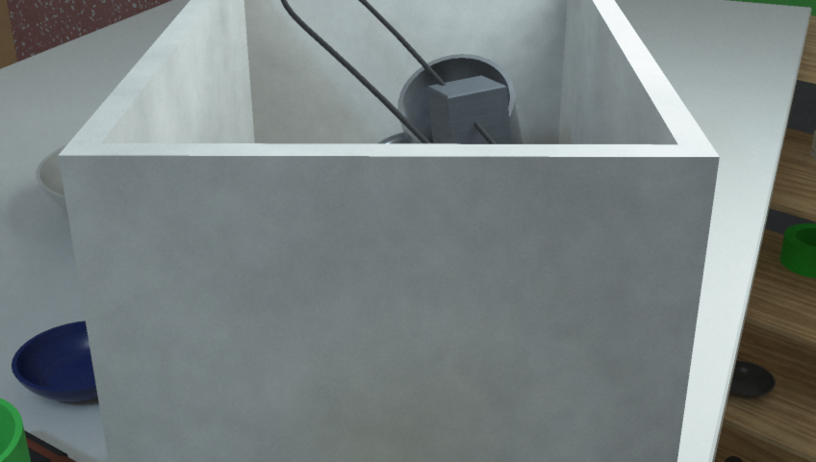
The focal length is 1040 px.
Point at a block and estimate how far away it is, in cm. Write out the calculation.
Pixel: (468, 109)
Endpoints: (430, 115), (507, 108)
Size in pixels = √((507 − 430)² + (115 − 108)²) = 77 px
Actual size ≈ 4.6 cm
Distance = focal length × actual size / size in pixels = 1040 × 4.6 / 77 = 62.1 cm
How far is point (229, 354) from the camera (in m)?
0.449
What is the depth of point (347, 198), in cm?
41.5
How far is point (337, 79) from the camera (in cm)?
77.5
